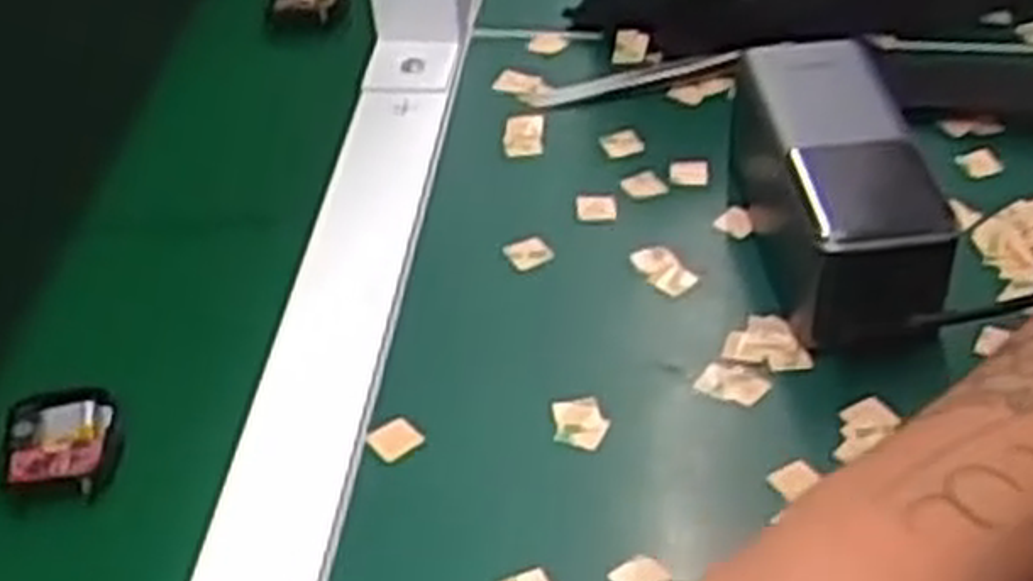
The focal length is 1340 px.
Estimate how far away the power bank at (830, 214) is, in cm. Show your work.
Edge pixels: (777, 45), (895, 341)
Real size ≈ 12.1 cm
Size in pixels = √((895 - 777)² + (341 - 45)²) = 319 px
Distance from the camera = focal length × real size / size in pixels = 1340 × 12.1 / 319 = 50.8 cm
